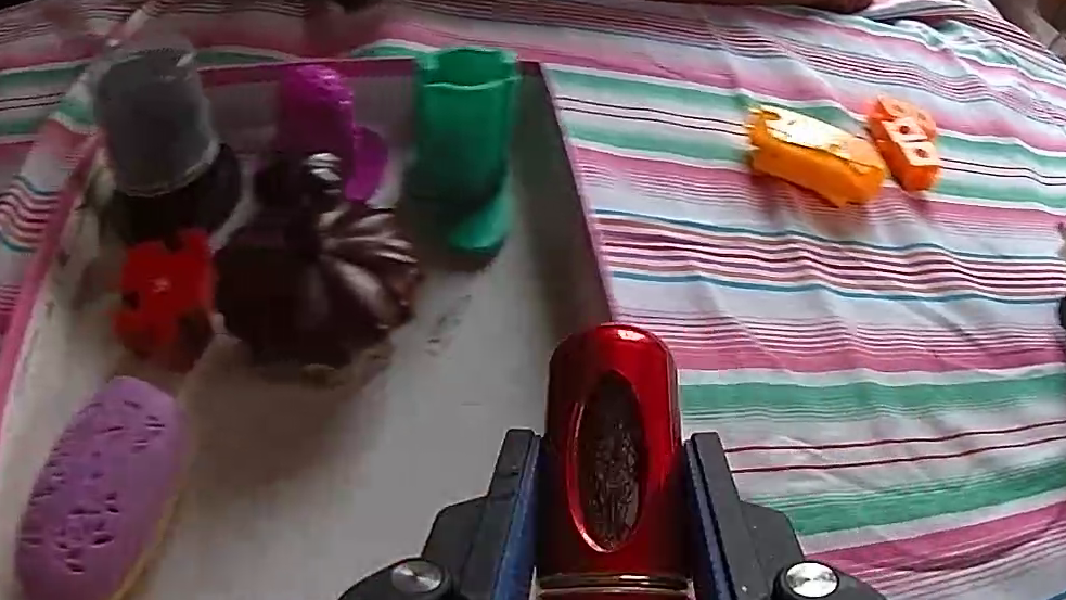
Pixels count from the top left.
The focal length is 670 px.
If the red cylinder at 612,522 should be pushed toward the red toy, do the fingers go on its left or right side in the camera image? right
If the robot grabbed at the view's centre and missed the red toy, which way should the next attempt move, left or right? left
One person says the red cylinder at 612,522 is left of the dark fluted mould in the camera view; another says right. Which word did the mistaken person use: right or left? left
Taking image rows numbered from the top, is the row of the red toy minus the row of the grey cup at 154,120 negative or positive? positive
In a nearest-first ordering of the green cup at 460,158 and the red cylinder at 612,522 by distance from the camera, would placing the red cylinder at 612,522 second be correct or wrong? wrong
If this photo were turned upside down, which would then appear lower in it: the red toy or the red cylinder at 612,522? the red toy
